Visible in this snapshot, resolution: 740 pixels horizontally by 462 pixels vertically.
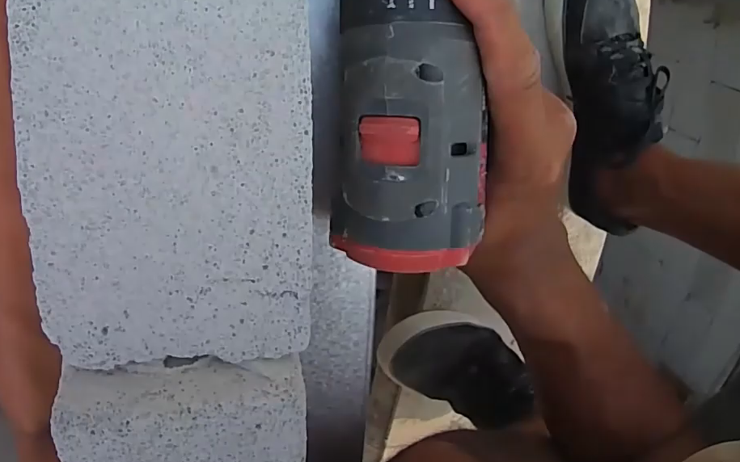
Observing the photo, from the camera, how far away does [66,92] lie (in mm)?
95

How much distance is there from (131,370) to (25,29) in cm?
9.9

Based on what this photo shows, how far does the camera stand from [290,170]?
0.123m

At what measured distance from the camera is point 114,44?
0.316 ft

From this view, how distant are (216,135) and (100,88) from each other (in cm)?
3.0

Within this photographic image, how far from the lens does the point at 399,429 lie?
0.619 m

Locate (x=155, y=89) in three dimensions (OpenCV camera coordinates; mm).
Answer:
(-49, -32, 104)

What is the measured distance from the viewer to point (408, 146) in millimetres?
147

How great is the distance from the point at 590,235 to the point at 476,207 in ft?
1.500

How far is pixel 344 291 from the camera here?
8.34 inches

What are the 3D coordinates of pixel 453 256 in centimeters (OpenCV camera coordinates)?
(2.7, 0.9, 15.9)

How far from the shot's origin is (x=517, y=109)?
0.152 metres

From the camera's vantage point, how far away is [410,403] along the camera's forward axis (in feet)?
1.946

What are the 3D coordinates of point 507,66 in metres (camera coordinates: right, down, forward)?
(0.044, -0.048, 0.143)

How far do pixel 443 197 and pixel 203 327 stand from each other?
0.261 ft

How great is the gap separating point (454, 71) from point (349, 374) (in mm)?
143

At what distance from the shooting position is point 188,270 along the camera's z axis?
12.2 centimetres
